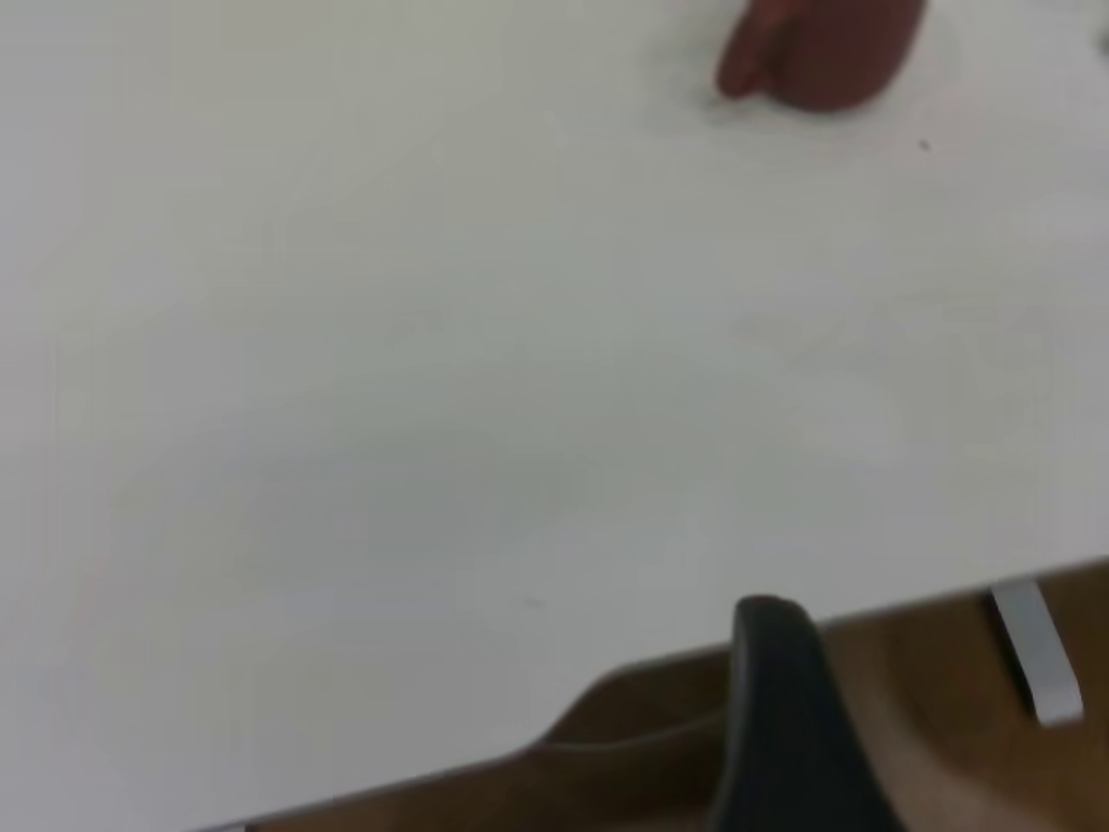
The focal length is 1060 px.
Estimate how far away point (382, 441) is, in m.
0.50
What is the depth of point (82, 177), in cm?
55.0
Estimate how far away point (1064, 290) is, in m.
0.57
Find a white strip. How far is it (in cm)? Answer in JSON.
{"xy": [1033, 652], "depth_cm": 126.2}
